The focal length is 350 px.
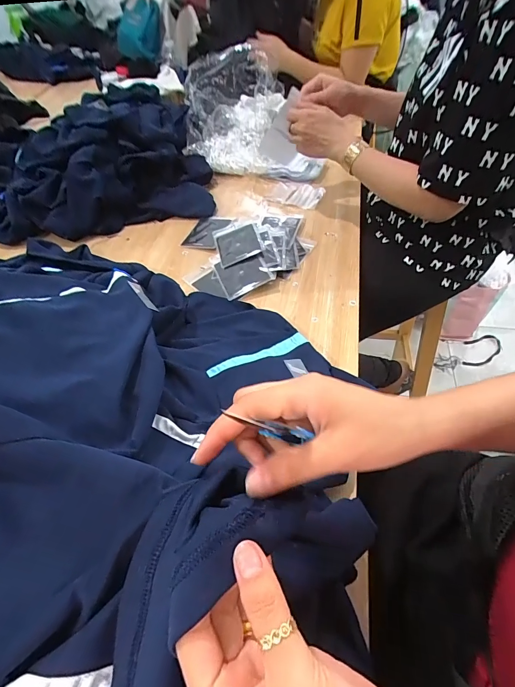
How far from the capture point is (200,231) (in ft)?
2.453

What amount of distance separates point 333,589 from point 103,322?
34.8cm

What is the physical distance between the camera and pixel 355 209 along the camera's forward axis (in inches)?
30.05

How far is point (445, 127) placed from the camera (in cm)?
46.5

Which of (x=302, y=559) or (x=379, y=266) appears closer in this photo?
(x=302, y=559)

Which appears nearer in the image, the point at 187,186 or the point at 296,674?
the point at 296,674

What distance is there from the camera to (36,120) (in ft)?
4.239

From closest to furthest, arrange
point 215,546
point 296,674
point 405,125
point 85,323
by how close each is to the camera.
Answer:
point 296,674 → point 215,546 → point 85,323 → point 405,125

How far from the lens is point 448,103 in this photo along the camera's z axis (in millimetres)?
457

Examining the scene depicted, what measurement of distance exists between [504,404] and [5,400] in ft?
1.281

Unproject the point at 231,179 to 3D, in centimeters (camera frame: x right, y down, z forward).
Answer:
(-6.6, -41.8, 88.5)

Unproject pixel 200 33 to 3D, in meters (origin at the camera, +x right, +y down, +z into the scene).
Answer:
(-0.207, -1.136, 1.270)

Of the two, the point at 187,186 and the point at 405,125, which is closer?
the point at 405,125

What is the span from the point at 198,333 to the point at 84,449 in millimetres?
270

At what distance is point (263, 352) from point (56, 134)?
76.0 centimetres

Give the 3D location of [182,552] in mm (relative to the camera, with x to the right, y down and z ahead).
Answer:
(-37, 104, 172)

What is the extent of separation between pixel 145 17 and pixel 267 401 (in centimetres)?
161.3

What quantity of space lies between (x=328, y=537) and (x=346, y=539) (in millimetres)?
18

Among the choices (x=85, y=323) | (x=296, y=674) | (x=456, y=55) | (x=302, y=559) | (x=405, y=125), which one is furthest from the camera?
(x=405, y=125)

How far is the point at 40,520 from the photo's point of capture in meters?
0.246

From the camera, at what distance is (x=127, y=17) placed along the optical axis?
1251 millimetres

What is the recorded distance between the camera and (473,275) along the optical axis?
0.632 m

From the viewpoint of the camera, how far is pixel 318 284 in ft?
2.047
